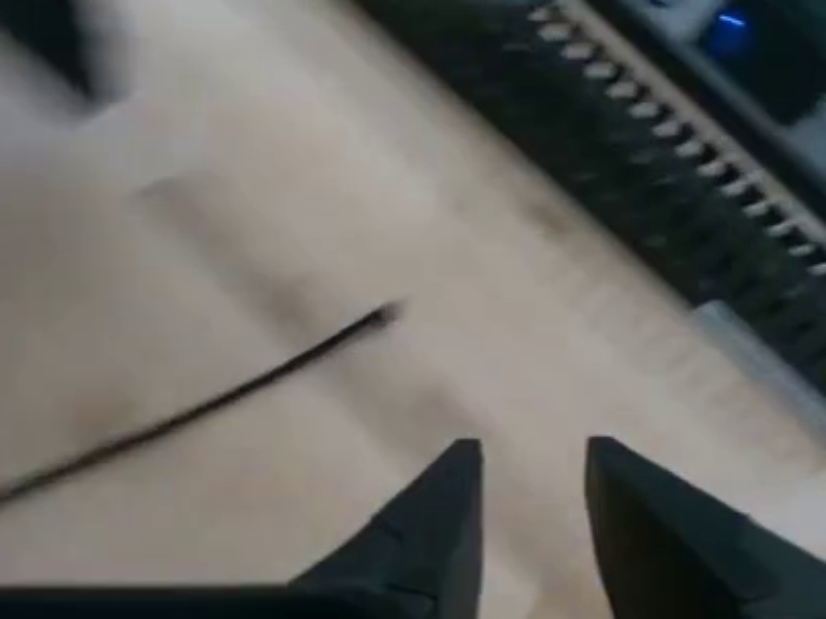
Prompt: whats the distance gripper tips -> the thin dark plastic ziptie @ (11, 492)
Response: 11.5 cm

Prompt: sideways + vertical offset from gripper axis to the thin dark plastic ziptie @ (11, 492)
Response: left by 11.0 cm / down by 2.3 cm

